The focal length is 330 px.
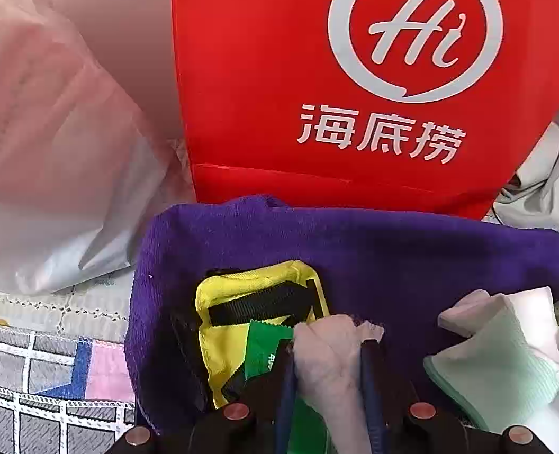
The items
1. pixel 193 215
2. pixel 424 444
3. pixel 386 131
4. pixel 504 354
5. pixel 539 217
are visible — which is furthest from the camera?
pixel 539 217

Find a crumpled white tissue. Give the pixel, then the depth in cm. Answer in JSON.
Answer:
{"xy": [337, 376], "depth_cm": 10.9}

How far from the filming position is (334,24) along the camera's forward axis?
0.405 feet

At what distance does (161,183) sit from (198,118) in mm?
60

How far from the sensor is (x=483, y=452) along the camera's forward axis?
0.168 ft

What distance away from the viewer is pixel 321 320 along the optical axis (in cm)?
13.0

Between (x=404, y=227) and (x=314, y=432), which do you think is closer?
(x=314, y=432)

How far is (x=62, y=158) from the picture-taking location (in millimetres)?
130

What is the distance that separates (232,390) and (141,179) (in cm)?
13.5

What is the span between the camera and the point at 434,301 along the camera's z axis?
8.00 inches

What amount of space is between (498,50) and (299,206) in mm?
156

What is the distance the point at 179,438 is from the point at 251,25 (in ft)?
0.511

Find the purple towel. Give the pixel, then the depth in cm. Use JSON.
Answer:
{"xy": [385, 249], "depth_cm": 21.3}

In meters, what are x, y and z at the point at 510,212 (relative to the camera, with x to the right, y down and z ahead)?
(0.216, -0.020, 0.253)

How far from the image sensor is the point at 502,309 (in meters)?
0.129

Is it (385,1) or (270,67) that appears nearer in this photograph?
(385,1)

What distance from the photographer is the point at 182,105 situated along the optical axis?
0.543 ft

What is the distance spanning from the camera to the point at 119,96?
0.160 m

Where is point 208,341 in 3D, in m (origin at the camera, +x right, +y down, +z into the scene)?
(-0.039, 0.059, 0.163)
